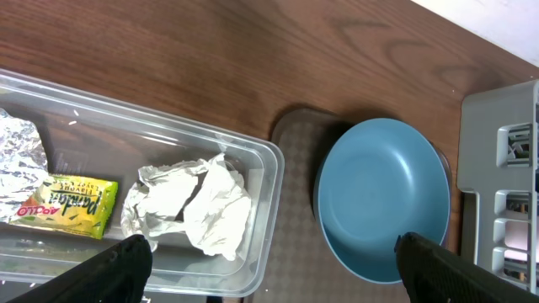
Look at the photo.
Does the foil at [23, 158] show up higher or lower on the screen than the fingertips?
higher
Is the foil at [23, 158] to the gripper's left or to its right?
left
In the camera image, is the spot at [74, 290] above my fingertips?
no
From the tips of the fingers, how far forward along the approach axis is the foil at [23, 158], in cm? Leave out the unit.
14.9
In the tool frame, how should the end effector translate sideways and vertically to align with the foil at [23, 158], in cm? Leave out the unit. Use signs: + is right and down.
-22.8, 4.3
